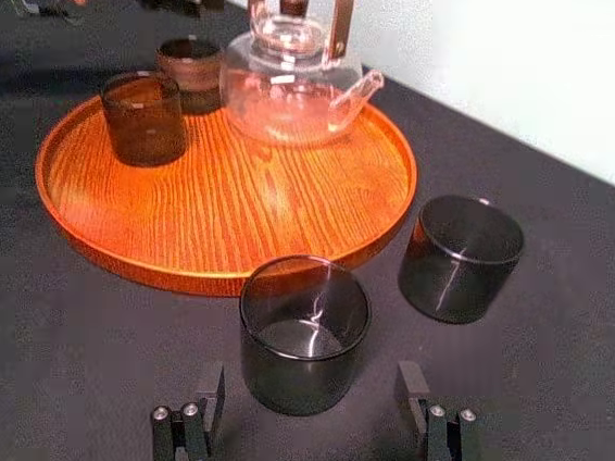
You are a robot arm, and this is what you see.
how far away is the tray located at (227,207) from the surface at (258,426)
[millimeters]
Answer:
Best guess: 179 millimetres.
Guess how far the tray located at (227,207) is from the lens. [millimeters]
Answer:
It's 344 millimetres away.
If you measured straight from the surface at (41,426) to the surface at (582,215) with a ruler, what would you get? [millimeters]
Answer:
It's about 427 millimetres.
When you look at this photo, can you tell me which of the two, the surface at (258,426) or the surface at (582,215), is positioned farther away from the camera that took it?
Answer:
It would be the surface at (582,215).
The surface at (372,271) from the surface at (85,162), distance? [millimeters]
Answer:
266 millimetres or so.
Please tell me the depth of the surface at (593,84) as seen from the camera. [millimeters]
Answer:
Somewhere near 415 millimetres.
